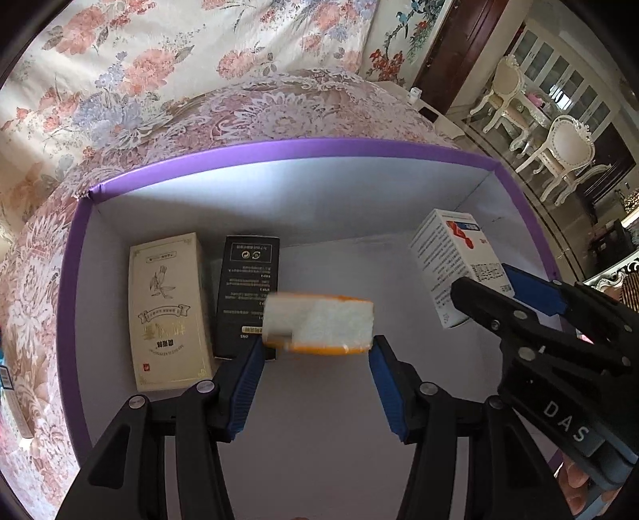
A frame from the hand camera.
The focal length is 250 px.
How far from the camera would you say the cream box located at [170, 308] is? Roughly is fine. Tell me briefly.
The depth is 13 cm.
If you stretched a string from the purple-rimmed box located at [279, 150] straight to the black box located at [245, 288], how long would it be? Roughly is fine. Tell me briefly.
Best guess: 9 cm.
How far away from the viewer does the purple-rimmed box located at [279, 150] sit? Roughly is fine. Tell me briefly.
Roughly 11 cm from the viewpoint.
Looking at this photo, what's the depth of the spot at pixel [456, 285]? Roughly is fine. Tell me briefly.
The depth is 12 cm.
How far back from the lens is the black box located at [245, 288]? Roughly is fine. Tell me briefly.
Its depth is about 15 cm.
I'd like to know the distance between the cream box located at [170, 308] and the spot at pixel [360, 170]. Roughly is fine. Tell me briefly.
Approximately 14 cm.
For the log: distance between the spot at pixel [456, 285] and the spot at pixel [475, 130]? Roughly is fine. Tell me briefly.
My estimate is 308 cm.
